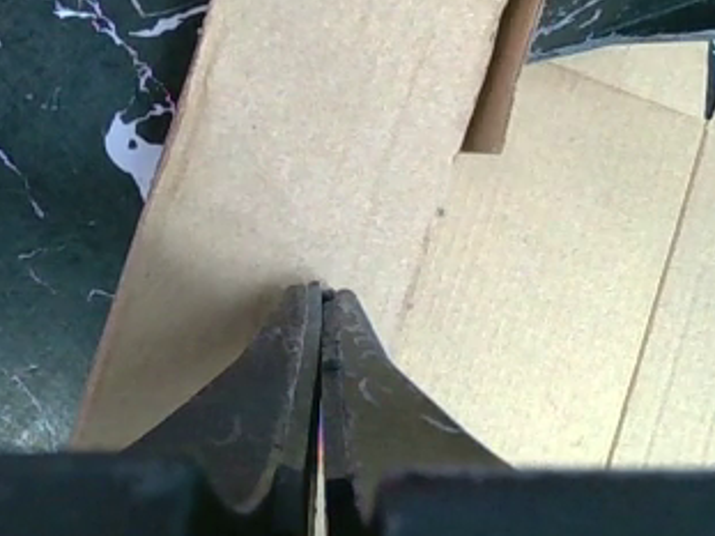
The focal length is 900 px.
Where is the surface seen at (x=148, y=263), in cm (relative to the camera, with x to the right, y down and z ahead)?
(-3.3, -0.1, 14.2)

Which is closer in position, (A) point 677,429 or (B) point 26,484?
(B) point 26,484

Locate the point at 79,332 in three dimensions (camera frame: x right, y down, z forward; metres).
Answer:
(-0.071, 0.016, 0.227)

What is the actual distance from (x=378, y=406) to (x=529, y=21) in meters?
0.086

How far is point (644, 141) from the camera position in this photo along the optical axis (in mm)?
252

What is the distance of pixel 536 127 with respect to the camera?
245mm

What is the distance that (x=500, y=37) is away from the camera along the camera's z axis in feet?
0.510

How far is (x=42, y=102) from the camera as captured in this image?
0.726 feet

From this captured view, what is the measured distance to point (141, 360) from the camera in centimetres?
14.2

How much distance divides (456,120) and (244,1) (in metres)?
0.040

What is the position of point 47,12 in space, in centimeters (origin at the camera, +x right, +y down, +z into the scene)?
(-7.9, -6.5, 22.0)

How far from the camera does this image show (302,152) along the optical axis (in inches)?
5.73

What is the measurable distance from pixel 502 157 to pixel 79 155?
0.112m

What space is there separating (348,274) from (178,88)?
10.3 centimetres

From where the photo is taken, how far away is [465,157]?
24.1 centimetres

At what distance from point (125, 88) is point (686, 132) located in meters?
0.156

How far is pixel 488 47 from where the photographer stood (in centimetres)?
15.2

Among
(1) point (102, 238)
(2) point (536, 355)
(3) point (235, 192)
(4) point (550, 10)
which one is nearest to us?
(3) point (235, 192)

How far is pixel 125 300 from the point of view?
14.1 cm

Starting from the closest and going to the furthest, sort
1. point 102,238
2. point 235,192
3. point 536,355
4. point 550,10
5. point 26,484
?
1. point 26,484
2. point 235,192
3. point 550,10
4. point 102,238
5. point 536,355

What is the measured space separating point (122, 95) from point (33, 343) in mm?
67

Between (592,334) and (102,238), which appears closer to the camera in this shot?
(102,238)

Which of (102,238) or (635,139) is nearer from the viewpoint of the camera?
(102,238)
